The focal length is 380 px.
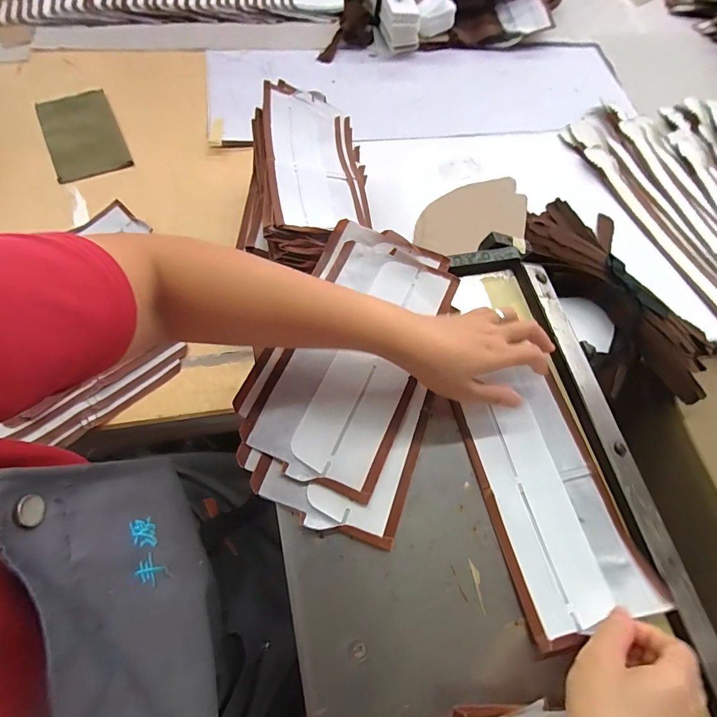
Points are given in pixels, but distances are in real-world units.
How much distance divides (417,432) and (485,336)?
101 millimetres

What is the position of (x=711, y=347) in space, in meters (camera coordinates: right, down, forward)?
(0.487, -0.015, 0.523)

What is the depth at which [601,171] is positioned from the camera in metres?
0.658

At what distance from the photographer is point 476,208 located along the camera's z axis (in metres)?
0.603

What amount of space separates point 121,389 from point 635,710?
534mm

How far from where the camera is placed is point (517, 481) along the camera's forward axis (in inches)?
12.87

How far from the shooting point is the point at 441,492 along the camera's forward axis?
1.057 ft

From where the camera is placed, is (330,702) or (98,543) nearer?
(98,543)

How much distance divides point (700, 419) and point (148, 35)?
3.874ft

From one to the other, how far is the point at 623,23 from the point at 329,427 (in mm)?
1104

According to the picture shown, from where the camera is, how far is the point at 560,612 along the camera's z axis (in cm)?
28.8

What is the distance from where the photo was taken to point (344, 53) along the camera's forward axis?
76.1 cm

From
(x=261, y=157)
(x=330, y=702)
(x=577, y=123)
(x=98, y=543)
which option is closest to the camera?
(x=98, y=543)

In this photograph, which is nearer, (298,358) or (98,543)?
(98,543)

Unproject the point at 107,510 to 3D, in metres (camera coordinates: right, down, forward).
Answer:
(-0.135, 0.082, 0.204)

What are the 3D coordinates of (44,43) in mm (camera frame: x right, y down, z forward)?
(-586, -590, 709)

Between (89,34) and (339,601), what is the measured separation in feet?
3.458

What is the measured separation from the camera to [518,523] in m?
0.314

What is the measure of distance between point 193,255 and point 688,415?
2.056ft

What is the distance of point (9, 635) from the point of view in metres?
0.152

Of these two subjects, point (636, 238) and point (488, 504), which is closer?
point (488, 504)

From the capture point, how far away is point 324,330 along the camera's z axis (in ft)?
0.951

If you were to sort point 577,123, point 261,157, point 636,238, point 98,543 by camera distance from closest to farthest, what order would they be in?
point 98,543 < point 261,157 < point 636,238 < point 577,123
